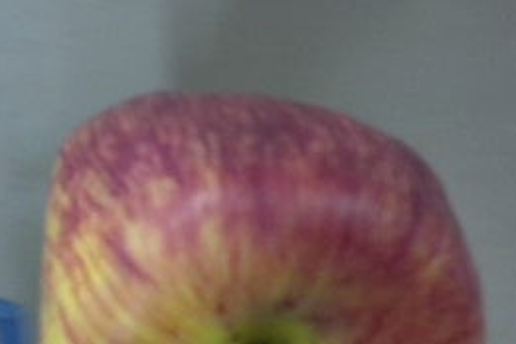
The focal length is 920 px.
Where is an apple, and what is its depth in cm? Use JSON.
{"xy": [261, 315], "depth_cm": 11.2}
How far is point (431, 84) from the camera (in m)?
0.273
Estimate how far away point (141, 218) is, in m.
0.114
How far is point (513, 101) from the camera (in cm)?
27.4
